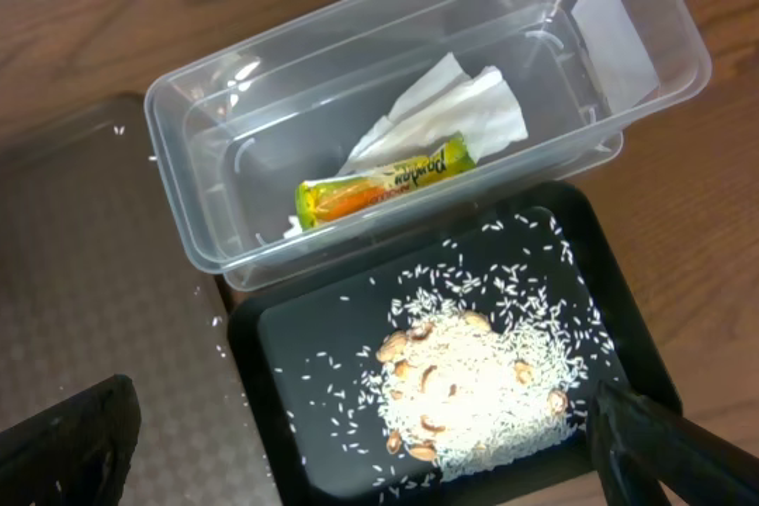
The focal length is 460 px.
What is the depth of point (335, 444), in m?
0.340
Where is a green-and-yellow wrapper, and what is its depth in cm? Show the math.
Position in the image: (331, 197)
Opposite edges: (296, 208), (467, 151)
Size in the image = sqrt((467 - 296)^2 + (208 - 151)^2) = 180 px
True size: about 13.2 cm
Distance from the camera = focal length * true size / size in the image = 460 * 13.2 / 180 = 33.7 cm
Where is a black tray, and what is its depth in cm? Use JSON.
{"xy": [297, 322], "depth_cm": 35.6}
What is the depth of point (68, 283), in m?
0.383
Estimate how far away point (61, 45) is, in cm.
41.3
